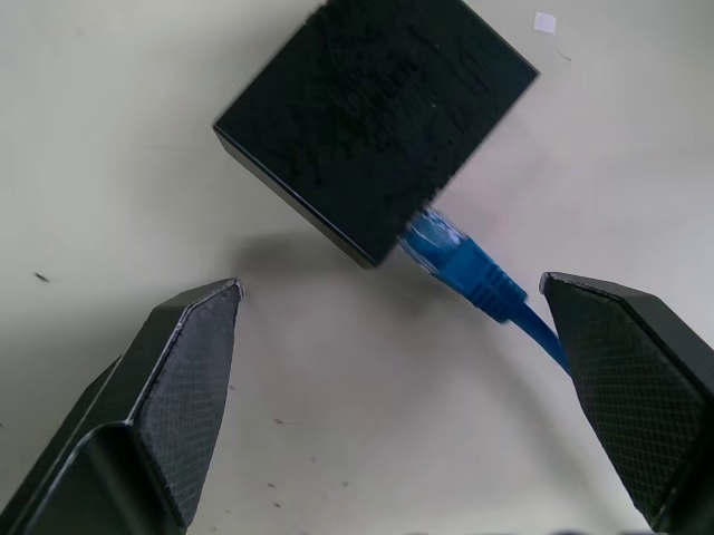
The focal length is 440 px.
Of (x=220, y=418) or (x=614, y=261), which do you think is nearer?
(x=220, y=418)

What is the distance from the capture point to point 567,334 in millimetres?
90

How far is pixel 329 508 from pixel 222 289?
5.6 centimetres

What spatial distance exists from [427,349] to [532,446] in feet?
0.113

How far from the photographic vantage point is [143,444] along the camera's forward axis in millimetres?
58

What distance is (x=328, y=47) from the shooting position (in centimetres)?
8.7

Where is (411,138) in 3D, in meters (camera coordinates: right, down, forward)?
(0.012, -0.026, 0.088)

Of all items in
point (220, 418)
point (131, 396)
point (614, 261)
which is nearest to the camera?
point (131, 396)

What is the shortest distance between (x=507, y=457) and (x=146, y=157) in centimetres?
11.0

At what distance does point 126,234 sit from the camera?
9.8cm

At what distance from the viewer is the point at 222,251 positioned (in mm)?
101

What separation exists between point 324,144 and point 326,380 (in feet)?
0.174

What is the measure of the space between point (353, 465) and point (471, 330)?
1.67 inches

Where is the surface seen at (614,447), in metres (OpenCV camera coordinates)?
(0.046, 0.031, 0.075)

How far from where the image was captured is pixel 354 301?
0.105 metres

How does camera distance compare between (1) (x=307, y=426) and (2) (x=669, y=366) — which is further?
(1) (x=307, y=426)

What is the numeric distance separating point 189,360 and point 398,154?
0.179 ft

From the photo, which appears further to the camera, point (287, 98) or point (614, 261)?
point (614, 261)

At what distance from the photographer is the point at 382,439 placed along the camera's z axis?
102mm

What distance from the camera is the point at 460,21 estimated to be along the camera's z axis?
0.296ft

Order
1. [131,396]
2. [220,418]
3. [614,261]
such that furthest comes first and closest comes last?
[614,261], [220,418], [131,396]

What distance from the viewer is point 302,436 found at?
10.0 cm

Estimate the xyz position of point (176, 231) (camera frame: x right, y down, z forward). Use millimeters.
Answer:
(-40, -8, 100)
